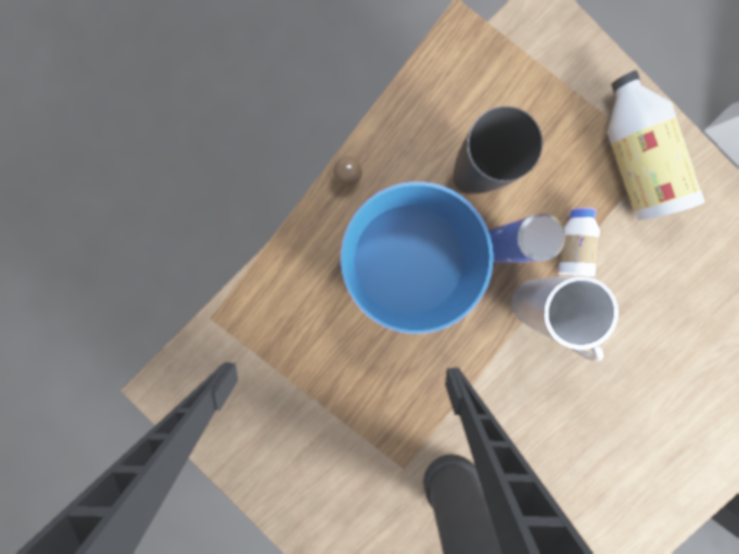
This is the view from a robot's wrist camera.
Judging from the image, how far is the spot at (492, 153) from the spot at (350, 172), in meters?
0.203
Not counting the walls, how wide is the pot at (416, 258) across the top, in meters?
0.180
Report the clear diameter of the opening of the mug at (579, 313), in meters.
0.080
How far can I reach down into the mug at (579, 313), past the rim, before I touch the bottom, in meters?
0.106
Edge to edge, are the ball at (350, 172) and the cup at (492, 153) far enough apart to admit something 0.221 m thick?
No
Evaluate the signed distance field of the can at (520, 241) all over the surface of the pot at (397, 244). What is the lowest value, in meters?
0.016
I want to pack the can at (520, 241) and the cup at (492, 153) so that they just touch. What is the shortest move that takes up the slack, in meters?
0.043
